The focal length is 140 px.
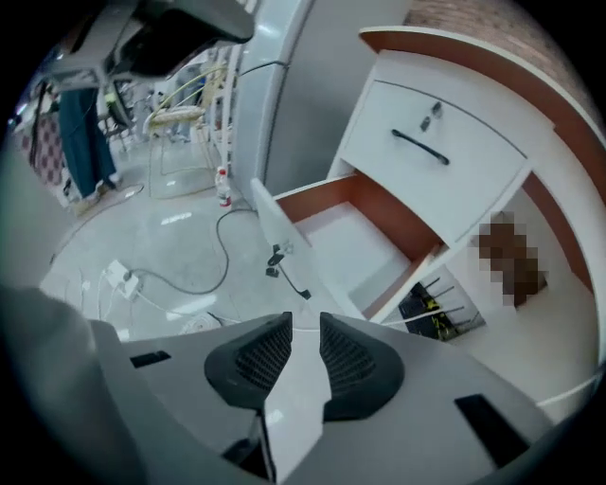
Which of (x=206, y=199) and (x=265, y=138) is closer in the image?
(x=265, y=138)

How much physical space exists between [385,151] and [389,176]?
0.165ft

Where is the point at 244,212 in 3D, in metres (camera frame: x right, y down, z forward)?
(-0.336, -0.175, 0.770)

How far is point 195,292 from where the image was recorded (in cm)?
44.2

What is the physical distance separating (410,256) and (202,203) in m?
1.018

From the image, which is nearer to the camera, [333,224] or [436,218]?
[436,218]

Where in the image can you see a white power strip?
(119,276)

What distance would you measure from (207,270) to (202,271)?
0.024 meters

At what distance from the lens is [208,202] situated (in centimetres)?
75.8

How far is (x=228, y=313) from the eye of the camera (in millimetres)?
435

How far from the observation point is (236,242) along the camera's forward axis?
24.70 inches

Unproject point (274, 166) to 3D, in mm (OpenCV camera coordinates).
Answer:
(-137, -353, 601)

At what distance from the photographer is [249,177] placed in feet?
2.156

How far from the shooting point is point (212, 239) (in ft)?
1.984

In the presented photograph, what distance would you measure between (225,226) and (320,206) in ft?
1.723

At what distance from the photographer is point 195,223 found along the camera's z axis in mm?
638

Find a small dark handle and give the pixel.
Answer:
(277, 258)

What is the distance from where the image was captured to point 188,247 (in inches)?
21.40

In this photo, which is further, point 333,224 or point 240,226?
point 240,226
